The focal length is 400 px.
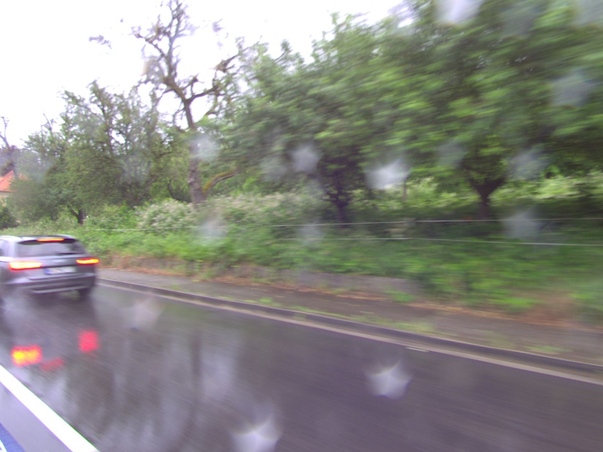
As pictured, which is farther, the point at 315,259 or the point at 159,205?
the point at 159,205

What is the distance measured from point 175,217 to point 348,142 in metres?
10.5

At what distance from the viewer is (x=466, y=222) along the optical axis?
10.1 m

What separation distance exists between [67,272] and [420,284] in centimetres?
651

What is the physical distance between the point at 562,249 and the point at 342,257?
13.0ft

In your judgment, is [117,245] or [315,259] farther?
[117,245]

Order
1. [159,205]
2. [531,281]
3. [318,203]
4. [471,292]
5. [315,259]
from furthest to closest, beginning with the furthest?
[159,205], [318,203], [315,259], [471,292], [531,281]

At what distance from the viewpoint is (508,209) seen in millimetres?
10260

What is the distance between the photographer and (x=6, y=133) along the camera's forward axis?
30081mm

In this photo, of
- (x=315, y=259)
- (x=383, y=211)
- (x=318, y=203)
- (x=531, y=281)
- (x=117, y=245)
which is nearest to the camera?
(x=531, y=281)

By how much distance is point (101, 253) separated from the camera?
27.0 ft

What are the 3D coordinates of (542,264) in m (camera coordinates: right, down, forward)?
(3.67, 0.57, 6.06)

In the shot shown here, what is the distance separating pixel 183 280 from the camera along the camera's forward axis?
11204 mm

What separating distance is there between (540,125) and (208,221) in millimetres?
10285

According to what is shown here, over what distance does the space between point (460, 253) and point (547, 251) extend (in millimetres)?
1375

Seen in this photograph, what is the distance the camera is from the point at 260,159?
10095mm

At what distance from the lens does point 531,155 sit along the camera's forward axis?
9.02 m

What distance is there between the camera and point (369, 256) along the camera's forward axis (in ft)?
26.7

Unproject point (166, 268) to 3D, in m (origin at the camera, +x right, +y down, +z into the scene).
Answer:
(-4.21, 1.30, 12.64)

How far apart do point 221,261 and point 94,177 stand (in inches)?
520

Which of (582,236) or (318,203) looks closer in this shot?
(582,236)

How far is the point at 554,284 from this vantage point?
19.2 feet

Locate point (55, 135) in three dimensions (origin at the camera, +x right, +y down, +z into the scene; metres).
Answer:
(-16.73, -5.99, 27.61)
